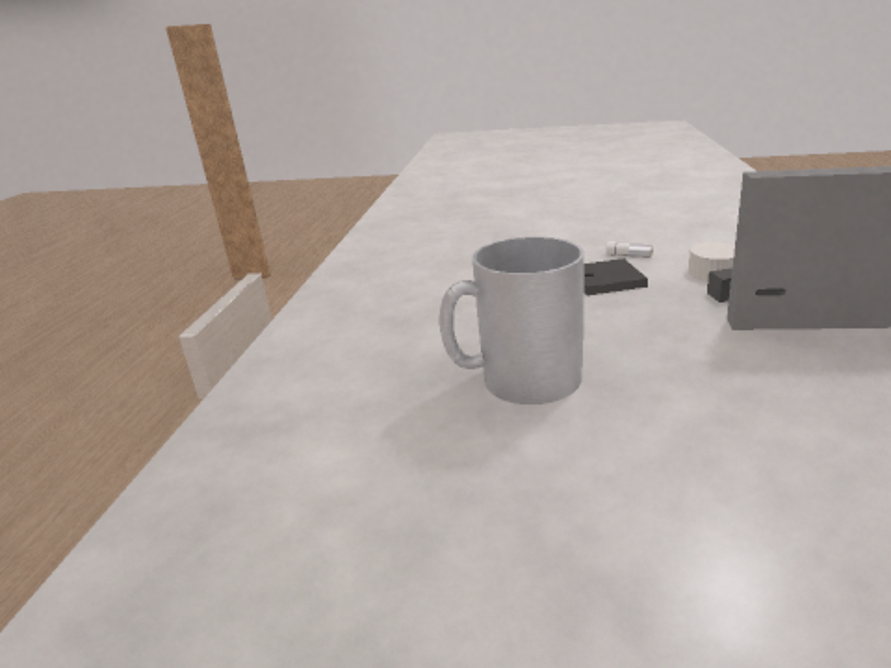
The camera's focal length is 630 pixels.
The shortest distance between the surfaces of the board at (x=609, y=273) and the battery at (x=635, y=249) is 1.1 inches.
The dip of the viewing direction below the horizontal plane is 26 degrees.
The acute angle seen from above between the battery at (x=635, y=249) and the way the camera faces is 61 degrees.
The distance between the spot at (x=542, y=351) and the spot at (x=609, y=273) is 9.3 inches.
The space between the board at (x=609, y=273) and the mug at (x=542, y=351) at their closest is 4.9 inches.
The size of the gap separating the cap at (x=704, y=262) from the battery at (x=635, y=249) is 1.9 inches.
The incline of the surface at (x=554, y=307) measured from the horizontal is 90 degrees.
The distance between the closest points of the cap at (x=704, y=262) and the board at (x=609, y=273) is 2.1 inches.
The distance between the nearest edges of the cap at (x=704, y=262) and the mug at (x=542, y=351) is 8.3 inches.
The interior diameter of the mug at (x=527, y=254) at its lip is 2.8 inches.
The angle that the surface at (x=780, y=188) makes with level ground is 90 degrees.
